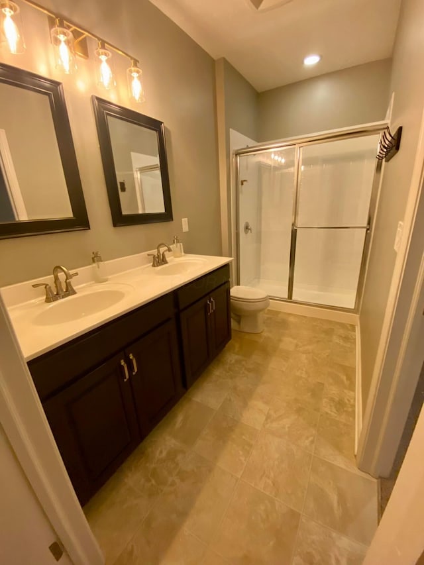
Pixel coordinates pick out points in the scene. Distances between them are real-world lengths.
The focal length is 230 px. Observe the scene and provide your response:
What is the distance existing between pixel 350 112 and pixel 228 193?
1592 millimetres

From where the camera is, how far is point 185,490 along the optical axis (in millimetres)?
1100

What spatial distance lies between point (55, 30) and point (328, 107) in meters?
2.64

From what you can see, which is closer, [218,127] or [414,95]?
[414,95]

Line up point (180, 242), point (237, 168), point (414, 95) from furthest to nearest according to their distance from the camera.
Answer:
point (237, 168) → point (180, 242) → point (414, 95)

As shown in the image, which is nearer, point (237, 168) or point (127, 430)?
point (127, 430)

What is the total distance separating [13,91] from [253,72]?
7.67ft

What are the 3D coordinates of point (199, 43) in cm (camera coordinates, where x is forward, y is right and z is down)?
(192, -10, -198)

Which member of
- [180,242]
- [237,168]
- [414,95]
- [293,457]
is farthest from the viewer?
[237,168]

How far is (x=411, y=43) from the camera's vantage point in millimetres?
1109

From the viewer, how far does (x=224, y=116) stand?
2236 mm

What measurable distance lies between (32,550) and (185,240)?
1.83 metres

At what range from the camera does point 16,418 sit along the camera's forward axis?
1.74ft

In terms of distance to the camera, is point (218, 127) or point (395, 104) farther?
point (218, 127)

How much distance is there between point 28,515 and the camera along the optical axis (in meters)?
0.58

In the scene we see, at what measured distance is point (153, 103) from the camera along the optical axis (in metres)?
1.62

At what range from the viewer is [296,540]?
917 mm

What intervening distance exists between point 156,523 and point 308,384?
120 cm

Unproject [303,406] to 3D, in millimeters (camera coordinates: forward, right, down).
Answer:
(1509, 598, 808)

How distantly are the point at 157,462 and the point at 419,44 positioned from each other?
222 cm

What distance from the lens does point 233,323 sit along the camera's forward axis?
2.49m

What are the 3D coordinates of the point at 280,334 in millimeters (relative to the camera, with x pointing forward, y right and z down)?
(2316, 687, 524)

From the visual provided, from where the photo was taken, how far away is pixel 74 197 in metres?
1.25
